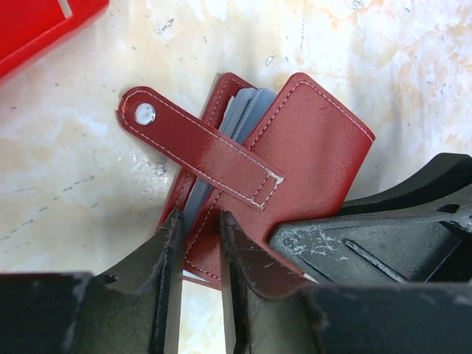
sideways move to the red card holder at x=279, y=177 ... right 0.04 m
